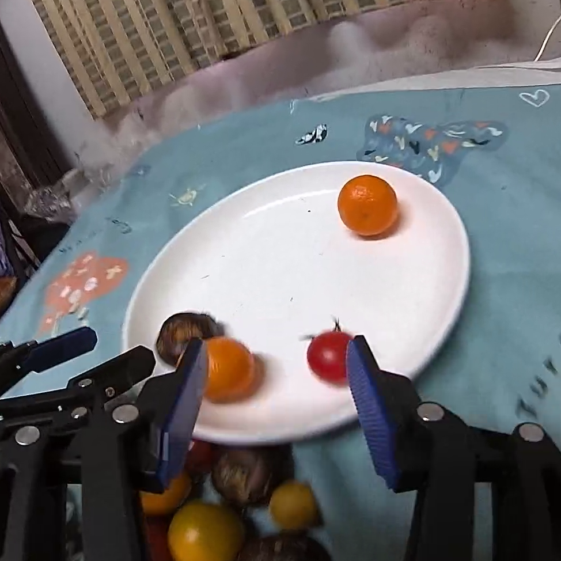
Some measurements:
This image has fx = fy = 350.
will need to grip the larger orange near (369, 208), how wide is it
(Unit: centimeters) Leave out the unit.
4.4
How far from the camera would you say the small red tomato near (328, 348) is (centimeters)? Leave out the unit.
17.9
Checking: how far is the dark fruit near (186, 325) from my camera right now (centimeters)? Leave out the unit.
23.0
